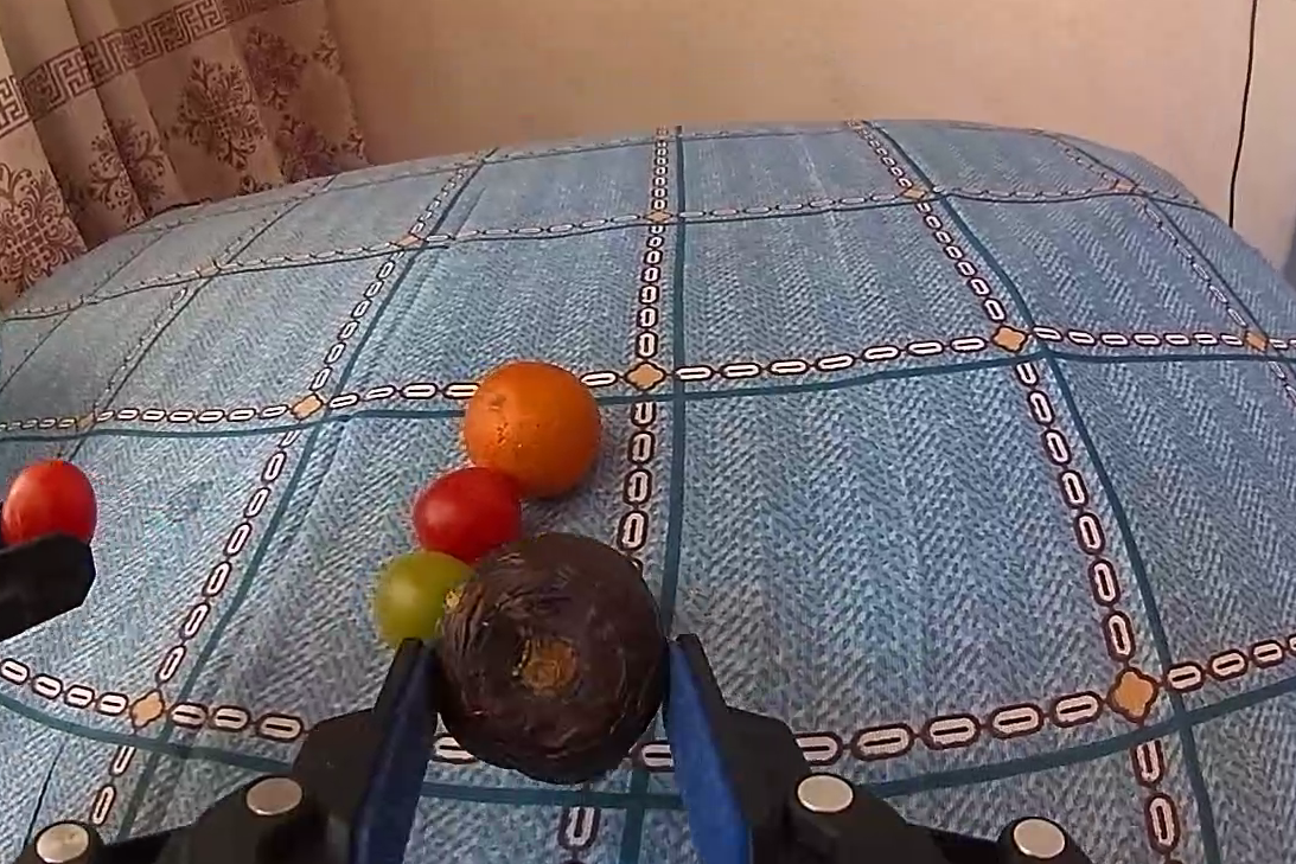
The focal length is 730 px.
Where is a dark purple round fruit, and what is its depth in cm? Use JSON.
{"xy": [553, 653], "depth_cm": 11.2}
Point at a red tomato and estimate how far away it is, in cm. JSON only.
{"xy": [467, 514], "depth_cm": 18.2}
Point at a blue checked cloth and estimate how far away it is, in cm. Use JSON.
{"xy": [1001, 477], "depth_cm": 17.6}
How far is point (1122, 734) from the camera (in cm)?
11.6
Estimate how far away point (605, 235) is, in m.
0.323
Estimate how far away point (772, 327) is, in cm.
24.5
